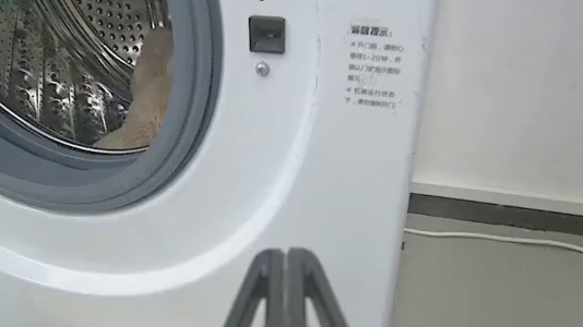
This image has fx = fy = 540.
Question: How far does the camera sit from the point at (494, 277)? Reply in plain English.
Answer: 0.842 meters or so.

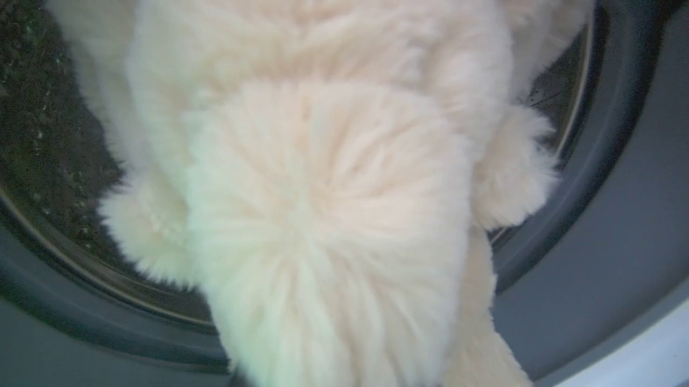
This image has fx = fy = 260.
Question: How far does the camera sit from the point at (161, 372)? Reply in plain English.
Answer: 0.147 meters or so.

